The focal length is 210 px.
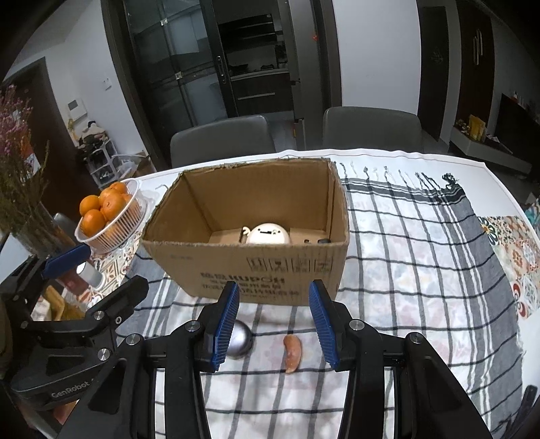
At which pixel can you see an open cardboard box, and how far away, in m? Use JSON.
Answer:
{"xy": [250, 270], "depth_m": 0.211}

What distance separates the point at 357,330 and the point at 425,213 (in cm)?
41.6

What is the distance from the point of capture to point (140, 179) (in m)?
0.675

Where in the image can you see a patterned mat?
[510, 243]

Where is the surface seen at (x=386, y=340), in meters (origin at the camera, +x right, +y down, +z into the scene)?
(0.045, 0.043, 0.066)

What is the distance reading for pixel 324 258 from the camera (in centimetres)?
17.9

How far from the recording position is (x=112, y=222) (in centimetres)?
38.3

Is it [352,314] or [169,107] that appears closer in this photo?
[352,314]

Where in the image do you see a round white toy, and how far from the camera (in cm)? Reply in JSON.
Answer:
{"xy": [268, 233], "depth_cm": 32.9}

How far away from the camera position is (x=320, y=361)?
227mm

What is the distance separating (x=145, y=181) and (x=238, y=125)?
395 millimetres

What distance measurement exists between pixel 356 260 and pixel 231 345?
0.229m

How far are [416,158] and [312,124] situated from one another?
3.811 feet

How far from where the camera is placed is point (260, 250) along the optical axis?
0.181m

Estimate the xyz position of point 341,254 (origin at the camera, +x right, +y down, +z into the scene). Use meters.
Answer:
(0.059, 0.019, 0.174)

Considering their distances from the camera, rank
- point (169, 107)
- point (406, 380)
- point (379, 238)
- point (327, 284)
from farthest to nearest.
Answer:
point (169, 107)
point (379, 238)
point (327, 284)
point (406, 380)

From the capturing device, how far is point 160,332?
26.9 cm

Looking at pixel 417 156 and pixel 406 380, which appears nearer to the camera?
pixel 406 380

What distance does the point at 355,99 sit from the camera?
1070 millimetres

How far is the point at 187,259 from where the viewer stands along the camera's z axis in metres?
0.214
